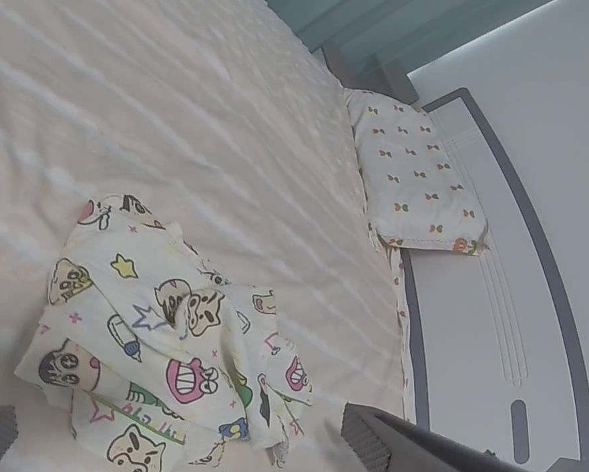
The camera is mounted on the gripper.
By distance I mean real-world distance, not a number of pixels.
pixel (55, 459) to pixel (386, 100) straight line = 139 cm
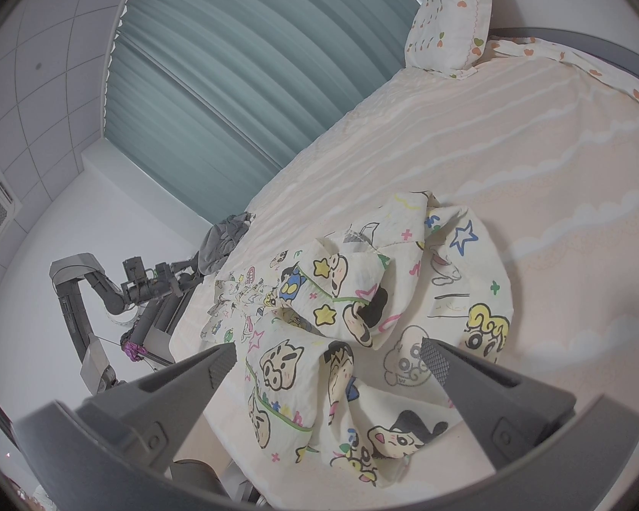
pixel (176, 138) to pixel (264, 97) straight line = 118 cm
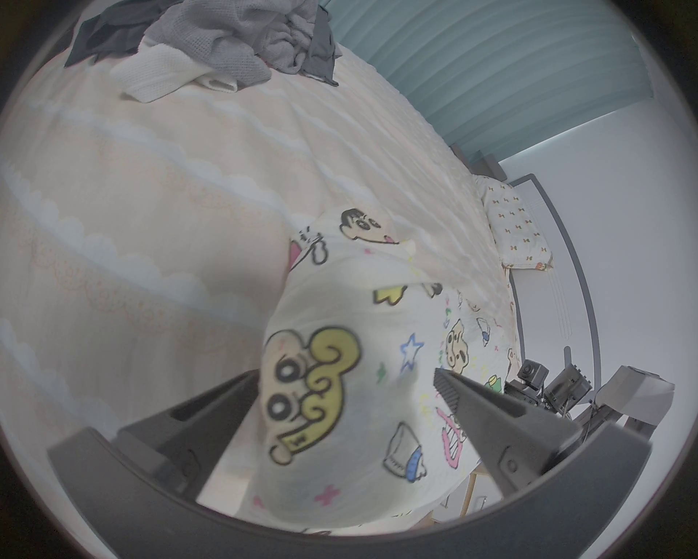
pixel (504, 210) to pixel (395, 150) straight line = 100 cm
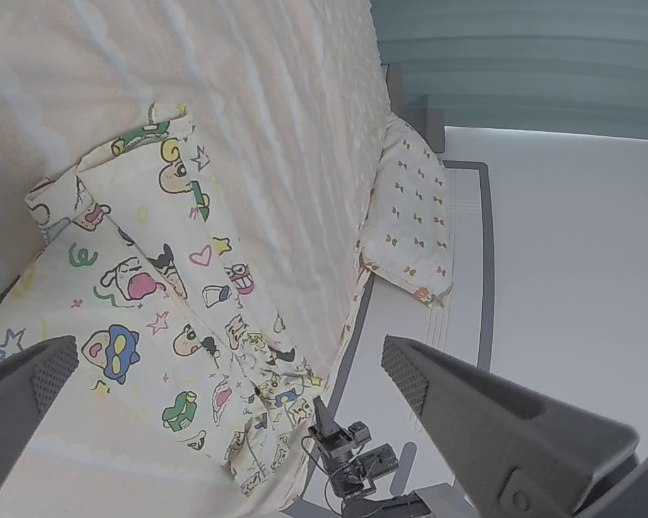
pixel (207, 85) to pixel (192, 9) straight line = 7 cm
